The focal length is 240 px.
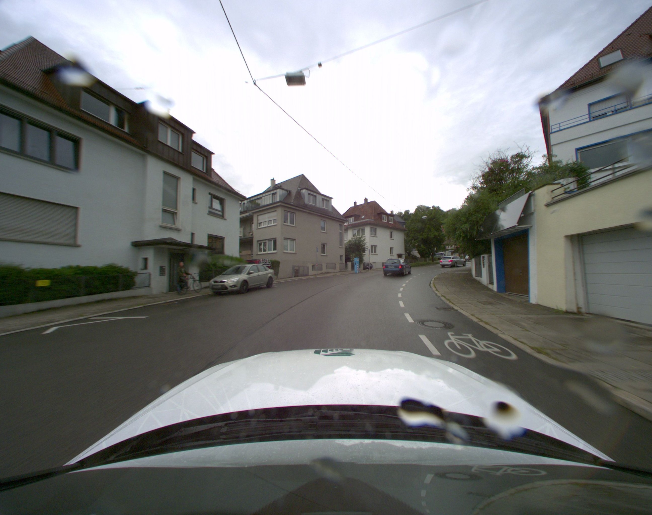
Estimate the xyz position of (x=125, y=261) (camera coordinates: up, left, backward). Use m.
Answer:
(-0.26, 10.13, -12.08)

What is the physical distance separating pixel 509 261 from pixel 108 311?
48.7 ft

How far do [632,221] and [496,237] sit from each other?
5642mm

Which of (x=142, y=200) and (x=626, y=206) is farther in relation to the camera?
(x=142, y=200)

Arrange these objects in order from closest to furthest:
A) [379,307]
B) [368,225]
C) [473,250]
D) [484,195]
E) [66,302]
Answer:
[379,307] → [66,302] → [484,195] → [473,250] → [368,225]

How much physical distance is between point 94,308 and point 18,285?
7.02 feet

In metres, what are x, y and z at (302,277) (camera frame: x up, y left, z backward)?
(-2.04, 2.63, -23.05)

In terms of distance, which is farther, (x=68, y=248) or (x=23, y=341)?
(x=68, y=248)

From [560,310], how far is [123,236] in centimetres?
1731

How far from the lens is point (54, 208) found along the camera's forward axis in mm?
9738

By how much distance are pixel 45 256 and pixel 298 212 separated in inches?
827

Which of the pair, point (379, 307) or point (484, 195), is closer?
point (379, 307)

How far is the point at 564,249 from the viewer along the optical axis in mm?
6472

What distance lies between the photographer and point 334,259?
109 ft

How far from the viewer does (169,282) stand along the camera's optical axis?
43.9 ft

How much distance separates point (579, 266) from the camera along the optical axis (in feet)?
21.1

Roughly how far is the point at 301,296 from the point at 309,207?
69.1ft

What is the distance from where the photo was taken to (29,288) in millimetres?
8469

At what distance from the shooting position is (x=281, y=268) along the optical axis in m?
25.9

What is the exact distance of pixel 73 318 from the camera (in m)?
7.18

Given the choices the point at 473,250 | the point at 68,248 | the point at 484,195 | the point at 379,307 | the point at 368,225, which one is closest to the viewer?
the point at 379,307

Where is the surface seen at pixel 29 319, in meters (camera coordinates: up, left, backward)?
(-1.84, 8.75, -7.09)

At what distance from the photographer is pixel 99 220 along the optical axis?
11.1 meters
